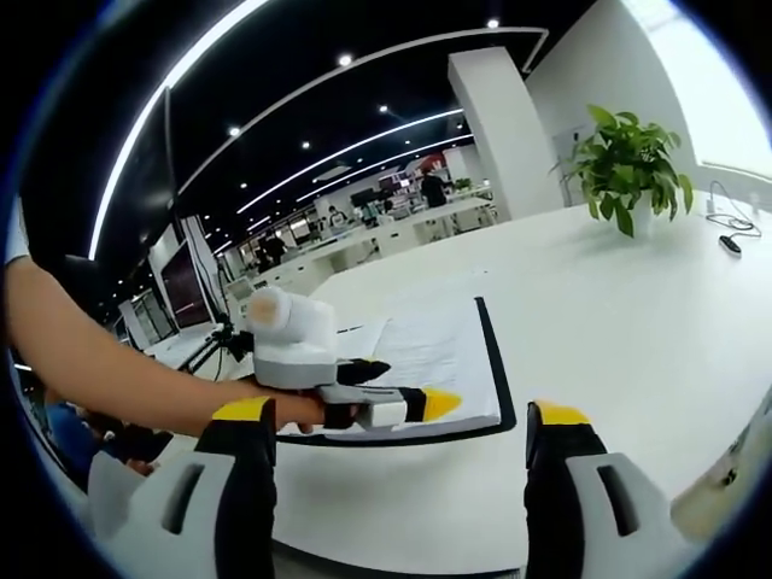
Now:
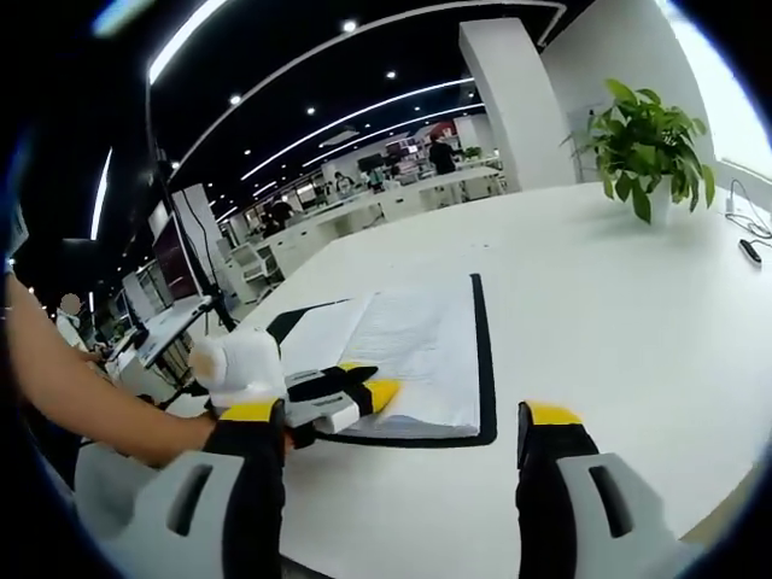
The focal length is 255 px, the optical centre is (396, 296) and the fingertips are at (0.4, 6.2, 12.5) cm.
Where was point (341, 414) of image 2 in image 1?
[386, 408]
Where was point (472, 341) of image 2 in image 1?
[483, 351]
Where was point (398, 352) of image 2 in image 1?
[419, 364]
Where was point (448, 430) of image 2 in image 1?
[471, 423]
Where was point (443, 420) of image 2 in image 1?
[466, 415]
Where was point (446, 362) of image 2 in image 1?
[464, 367]
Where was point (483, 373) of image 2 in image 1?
[496, 376]
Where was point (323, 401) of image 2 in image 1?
[369, 389]
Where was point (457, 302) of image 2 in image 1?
[466, 322]
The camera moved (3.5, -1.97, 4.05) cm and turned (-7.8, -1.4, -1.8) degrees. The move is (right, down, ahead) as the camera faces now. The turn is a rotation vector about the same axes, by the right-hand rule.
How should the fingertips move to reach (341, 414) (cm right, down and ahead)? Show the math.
In image 1: (386, 408)
Lens distortion: small
Corrected for the turn = (386, 408) rotated by (7.8, 1.4, 1.8) degrees = (390, 368)
Shift in x = 390 - 341 = 49 px
Pixels from centre = 390 - 396 = -6 px
Depth = (focal length * move right - pixels from centre * move ahead) / shift = (255 * 3.5 - (-6) * 4.05) / 49 = (892.5 - (-24.3)) / 49 = 916.8 / 49 = 18.7 cm
Right of the camera ~ -4.4 cm
Down from the camera ~ 9.5 cm
Offset = (right, down, depth) - fingertips = (-4.4, 9.5, 18.7) - (0.4, 6.2, 12.5) = (-4.8, 3.3, 6.2) cm
Is that point where the fingertips would close? no
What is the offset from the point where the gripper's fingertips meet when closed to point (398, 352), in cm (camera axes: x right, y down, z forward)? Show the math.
In image 1: (419, 364)
Lens distortion: small
Corrected for the turn = (419, 364) rotated by (7.8, 1.4, 1.8) degrees = (423, 329)
Shift in x = 423 - 398 = 25 px
Pixels from centre = 423 - 396 = 27 px
Depth = (focal length * move right - pixels from centre * move ahead) / shift = (255 * 3.5 - 27 * 4.05) / 25 = (892.5 - 109.35) / 25 = 783.15 / 25 = 31.3 cm
Right of the camera ~ 0.3 cm
Down from the camera ~ 7.1 cm
Offset = (right, down, depth) - fingertips = (0.3, 7.1, 31.3) - (0.4, 6.2, 12.5) = (-0.1, 0.9, 18.8) cm
Is that point where the fingertips would close? no
